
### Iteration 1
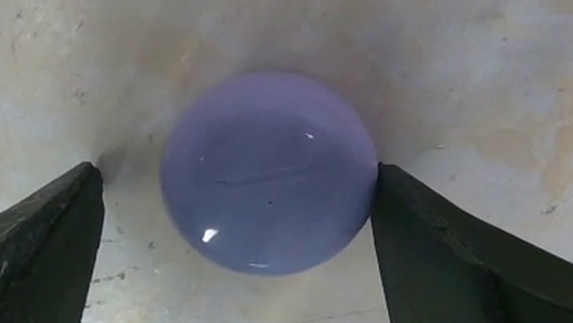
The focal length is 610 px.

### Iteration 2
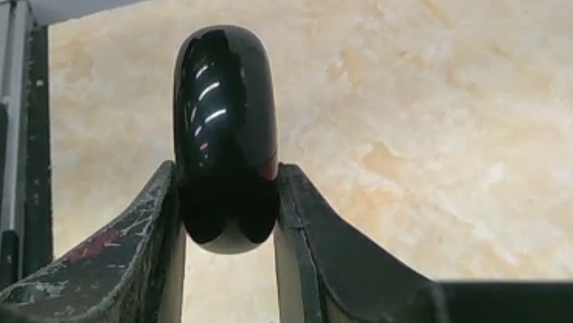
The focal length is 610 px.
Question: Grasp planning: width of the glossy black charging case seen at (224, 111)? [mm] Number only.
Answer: 20

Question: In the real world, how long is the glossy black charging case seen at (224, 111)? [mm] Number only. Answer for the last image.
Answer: 48

